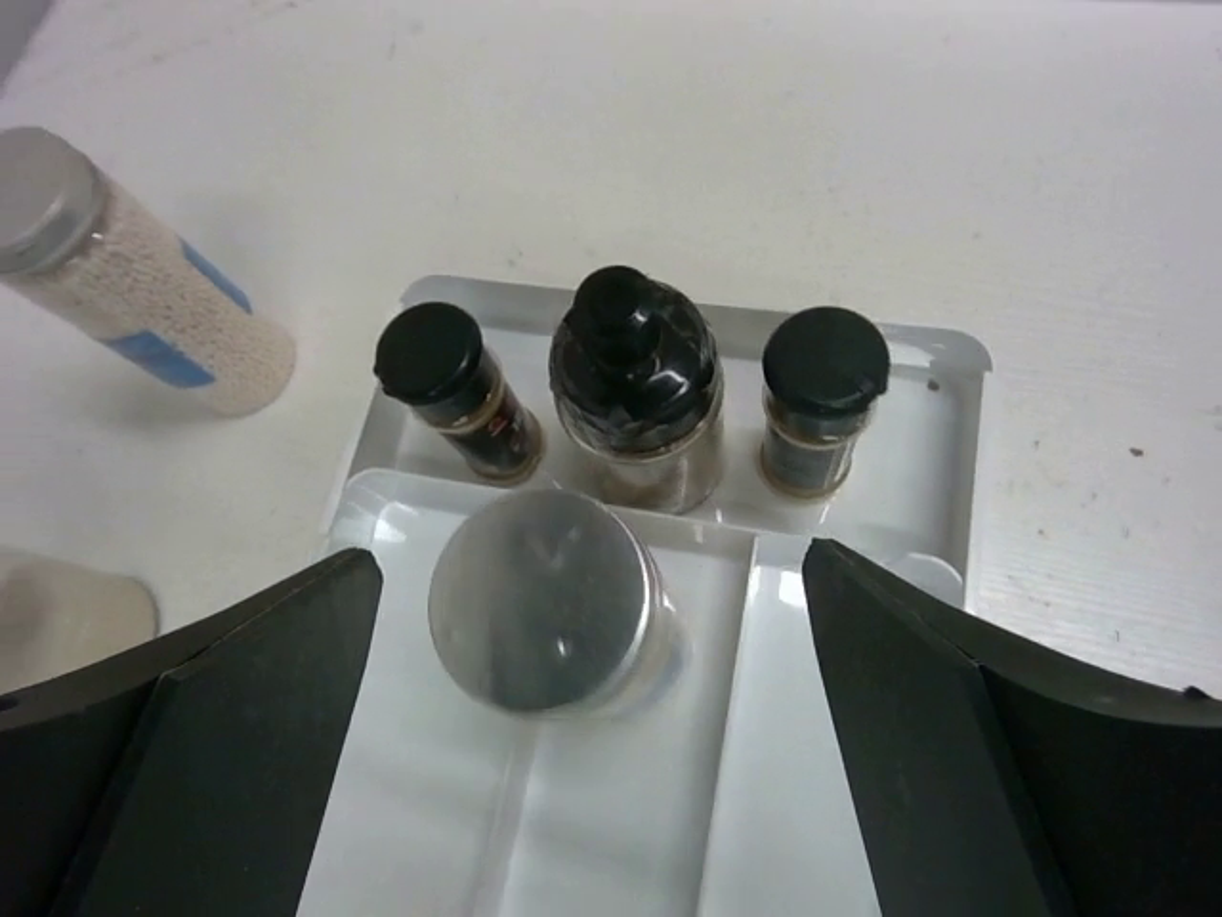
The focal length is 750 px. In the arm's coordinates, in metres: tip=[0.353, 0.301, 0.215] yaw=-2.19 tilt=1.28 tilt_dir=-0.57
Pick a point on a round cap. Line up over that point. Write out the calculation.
Round cap: at (541, 593)
Spot straight below the gripper: (620, 603)
Offset right in the picture: about -0.020 m
Offset up in the picture: about 0.003 m
Picture right, in the arm's axes = (cos(yaw), sin(yaw)) = (cos(-2.19), sin(-2.19)) = (-0.580, -0.814)
Picture up, in the arm's axes = (-sin(yaw), cos(yaw)) = (0.814, -0.580)
Move = offset right * picture right + offset up * picture up = -0.020 * (-0.580, -0.814) + 0.003 * (0.814, -0.580) = (0.014, 0.015) m
New position = tip + move = (0.353, 0.301) + (0.014, 0.015) = (0.367, 0.316) m
Distance to move = sqrt(0.014^2 + 0.015^2) = 0.021 m
Lined up before moving (within 0.02 m)? 0.021 >= 0.02, so no
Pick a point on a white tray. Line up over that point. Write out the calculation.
White tray: at (701, 803)
Spot straight below the gripper: (620, 603)
Offset right in the picture: about 0.007 m
Offset up in the picture: about -0.049 m
Picture right, in the arm's axes = (cos(yaw), sin(yaw)) = (cos(-2.19), sin(-2.19)) = (-0.580, -0.814)
Picture up, in the arm's axes = (-sin(yaw), cos(yaw)) = (0.814, -0.580)
Move = offset right * picture right + offset up * picture up = 0.007 * (-0.580, -0.814) + (-0.049) * (0.814, -0.580) = (-0.044, 0.023) m
New position = tip + move = (0.353, 0.301) + (-0.044, 0.023) = (0.309, 0.324) m
Distance to move = sqrt((-0.044)^2 + 0.023^2) = 0.050 m
Lined up before moving (within 0.02 m)? 0.050 >= 0.02, so no
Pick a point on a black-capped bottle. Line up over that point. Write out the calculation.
Black-capped bottle: at (634, 367)
Spot straight below the gripper: (620, 603)
Offset right in the picture: about 0.001 m
Offset up in the picture: about 0.083 m
Picture right, in the arm's axes = (cos(yaw), sin(yaw)) = (cos(-2.19), sin(-2.19)) = (-0.580, -0.814)
Picture up, in the arm's axes = (-sin(yaw), cos(yaw)) = (0.814, -0.580)
Move = offset right * picture right + offset up * picture up = 0.001 * (-0.580, -0.814) + 0.083 * (0.814, -0.580) = (0.067, -0.049) m
New position = tip + move = (0.353, 0.301) + (0.067, -0.049) = (0.420, 0.252) m
Distance to move = sqrt(0.067^2 + (-0.049)^2) = 0.083 m
Lined up before moving (within 0.02 m)? 0.083 >= 0.02, so no
